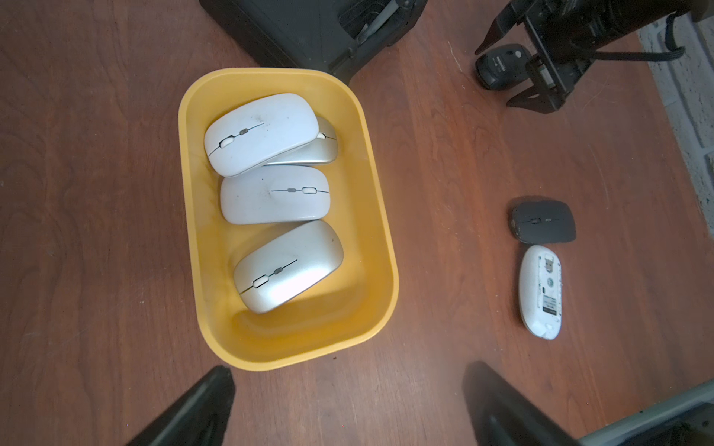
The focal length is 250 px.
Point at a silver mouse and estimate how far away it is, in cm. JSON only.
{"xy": [301, 257], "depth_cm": 24.7}
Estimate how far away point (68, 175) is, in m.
0.238
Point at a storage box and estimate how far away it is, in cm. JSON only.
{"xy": [343, 310], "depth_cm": 27.3}
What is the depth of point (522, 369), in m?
0.318
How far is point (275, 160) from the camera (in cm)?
26.3
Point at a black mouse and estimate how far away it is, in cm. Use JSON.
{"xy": [541, 220], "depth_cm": 35.2}
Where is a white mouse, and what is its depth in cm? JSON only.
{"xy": [271, 126], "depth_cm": 23.9}
